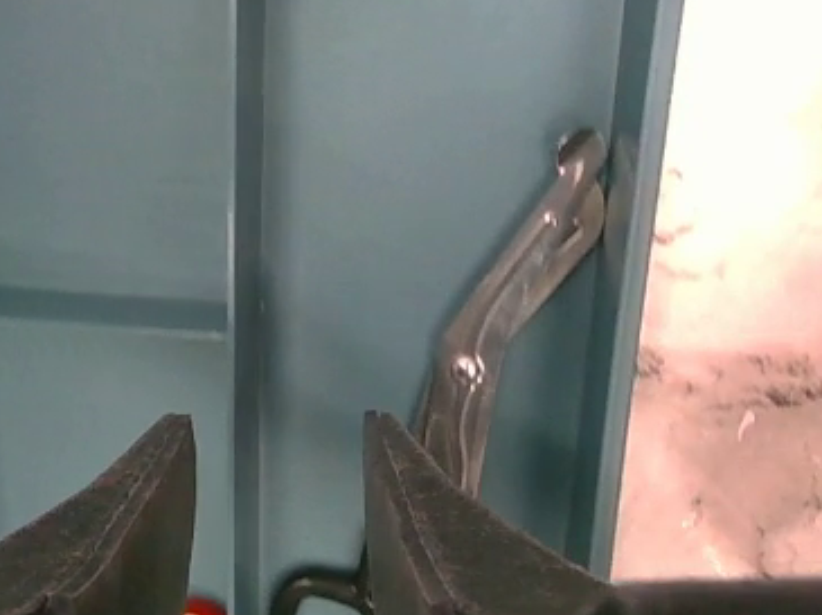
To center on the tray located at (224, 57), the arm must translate left.
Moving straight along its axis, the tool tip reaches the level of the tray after 3 inches.
